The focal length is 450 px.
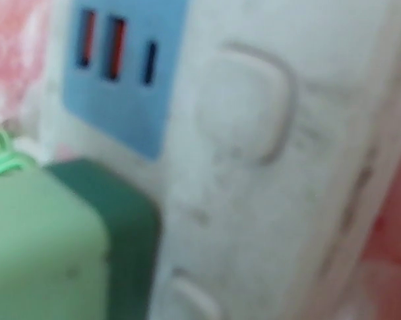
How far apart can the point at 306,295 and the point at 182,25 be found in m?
0.046

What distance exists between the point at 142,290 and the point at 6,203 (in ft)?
0.103

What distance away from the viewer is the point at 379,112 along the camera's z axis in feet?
0.169

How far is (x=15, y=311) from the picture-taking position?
59 mm

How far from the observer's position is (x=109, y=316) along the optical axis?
0.077 metres

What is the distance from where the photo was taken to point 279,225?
6.2 cm

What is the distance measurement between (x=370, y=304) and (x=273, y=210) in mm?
42

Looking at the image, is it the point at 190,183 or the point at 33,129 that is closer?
the point at 190,183

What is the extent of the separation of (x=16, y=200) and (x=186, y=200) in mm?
29

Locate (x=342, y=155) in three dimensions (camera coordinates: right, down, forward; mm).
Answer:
(18, -1, 54)

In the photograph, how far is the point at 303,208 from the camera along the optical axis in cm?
5.9

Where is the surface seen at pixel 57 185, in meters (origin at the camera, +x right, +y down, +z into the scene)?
(-0.025, 0.004, 0.075)

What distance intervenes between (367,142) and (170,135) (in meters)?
0.033

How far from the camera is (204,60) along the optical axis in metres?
0.065

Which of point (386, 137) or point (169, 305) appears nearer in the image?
point (386, 137)

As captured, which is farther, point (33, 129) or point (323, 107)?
point (33, 129)

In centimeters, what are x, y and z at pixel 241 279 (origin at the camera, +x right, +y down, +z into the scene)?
(0.6, 1.9, 6.9)

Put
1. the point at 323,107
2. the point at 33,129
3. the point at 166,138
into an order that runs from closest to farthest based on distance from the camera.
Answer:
the point at 323,107 < the point at 166,138 < the point at 33,129

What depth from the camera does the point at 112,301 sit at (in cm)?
7.6

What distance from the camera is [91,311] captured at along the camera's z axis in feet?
0.237

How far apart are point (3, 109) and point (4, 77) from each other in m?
0.016

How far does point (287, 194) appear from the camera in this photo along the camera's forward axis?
60 millimetres

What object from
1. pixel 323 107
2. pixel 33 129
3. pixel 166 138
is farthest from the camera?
pixel 33 129
